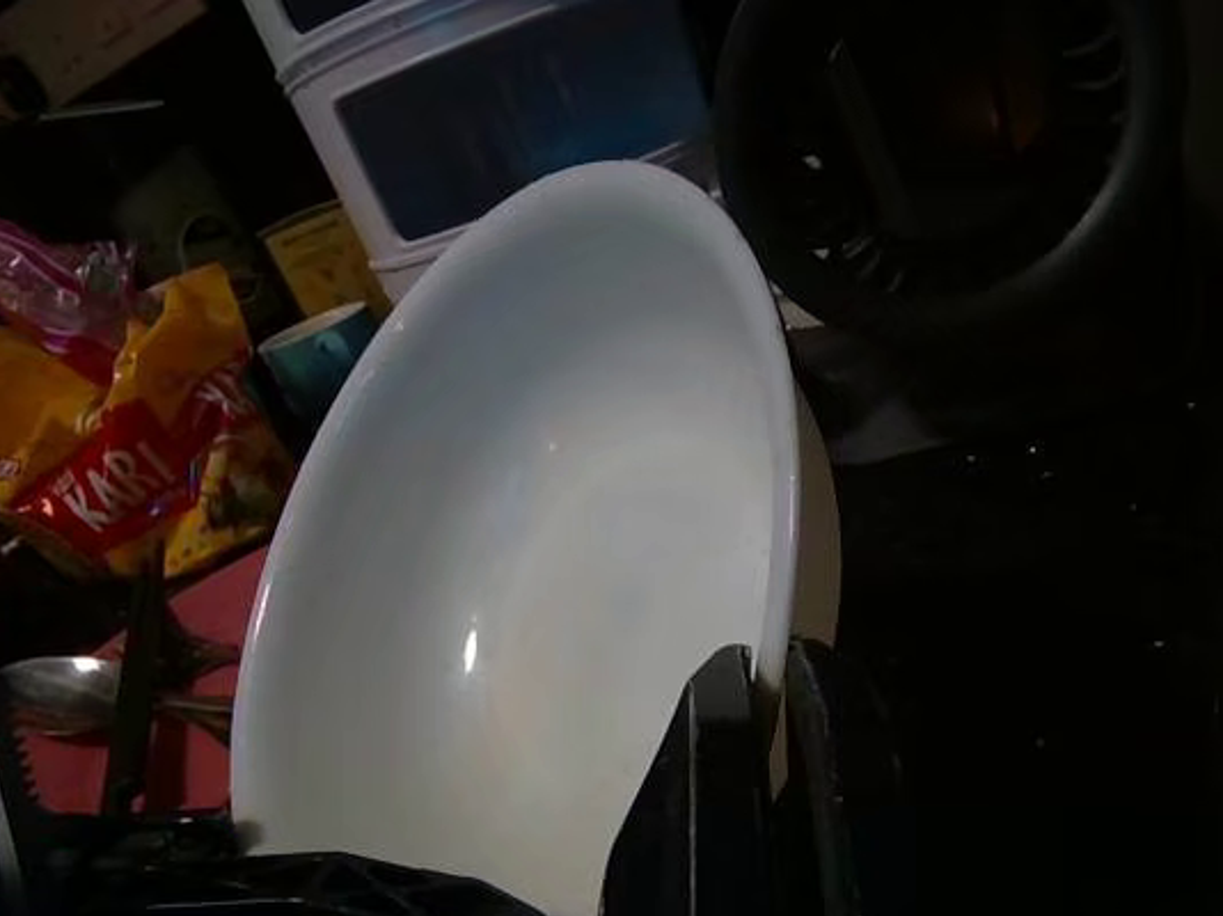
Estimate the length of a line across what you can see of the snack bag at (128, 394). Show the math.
Actual size ≈ 15.0 cm
Opposite edges: (128, 296), (128, 573)
Size in the image = 573 - 296 = 277 px
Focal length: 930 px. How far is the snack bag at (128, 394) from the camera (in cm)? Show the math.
Distance = focal length * actual size / size in the image = 930 * 15.0 / 277 = 50.4 cm
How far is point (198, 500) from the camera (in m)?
0.50
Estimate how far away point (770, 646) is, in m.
0.10
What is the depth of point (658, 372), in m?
0.18
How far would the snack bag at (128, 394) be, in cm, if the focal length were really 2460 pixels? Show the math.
Distance = focal length * actual size / size in the image = 2460 * 15.0 / 277 = 133.2 cm
